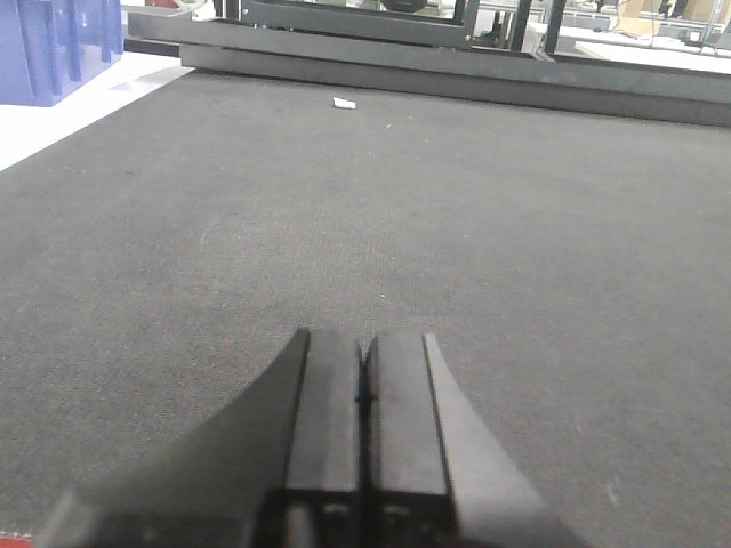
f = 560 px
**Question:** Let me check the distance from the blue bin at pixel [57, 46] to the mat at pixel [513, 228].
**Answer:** Approximately 70.1 cm.

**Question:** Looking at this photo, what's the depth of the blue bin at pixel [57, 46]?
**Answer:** Approximately 81.3 cm.

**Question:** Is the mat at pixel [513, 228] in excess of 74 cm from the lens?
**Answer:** No.

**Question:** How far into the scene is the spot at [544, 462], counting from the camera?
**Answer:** Approximately 26.7 cm.

